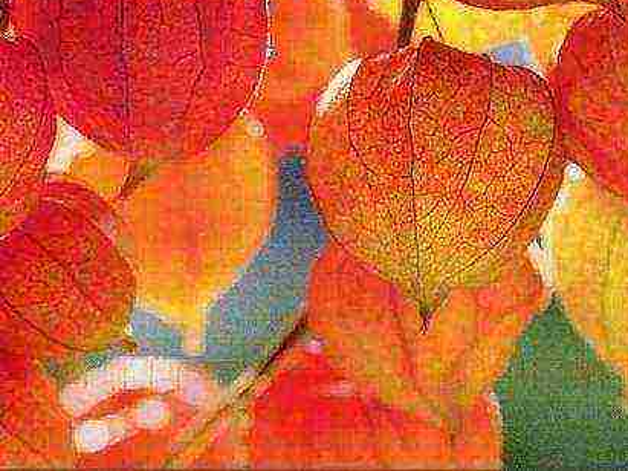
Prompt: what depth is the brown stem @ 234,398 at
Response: ~55.5 centimeters

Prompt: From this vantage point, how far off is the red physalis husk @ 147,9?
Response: ~47.9 centimeters

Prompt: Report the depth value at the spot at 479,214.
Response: ~47.5 centimeters

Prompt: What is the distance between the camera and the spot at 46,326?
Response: ~51.4 centimeters

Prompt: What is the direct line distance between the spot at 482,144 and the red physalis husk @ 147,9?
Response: ~6.6 centimeters

